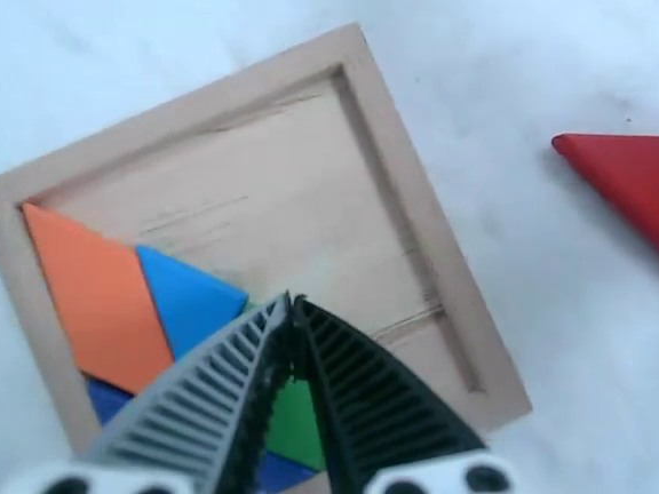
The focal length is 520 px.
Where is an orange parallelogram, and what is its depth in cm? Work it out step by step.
Pixel: (98, 295)
Opposite edges: (57, 306), (142, 277)
Span in the image = sqrt((142 - 57)^2 + (306 - 277)^2) = 90 px
Physical span ≈ 2.5 cm
Depth = focal length * physical span / span in the image = 520 * 2.5 / 90 = 14.4 cm
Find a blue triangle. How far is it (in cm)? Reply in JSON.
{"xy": [189, 300], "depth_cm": 14.3}
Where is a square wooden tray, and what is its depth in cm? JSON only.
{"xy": [396, 191], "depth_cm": 15.1}
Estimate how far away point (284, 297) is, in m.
0.13
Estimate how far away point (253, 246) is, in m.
0.15
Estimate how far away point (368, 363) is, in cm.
10.0
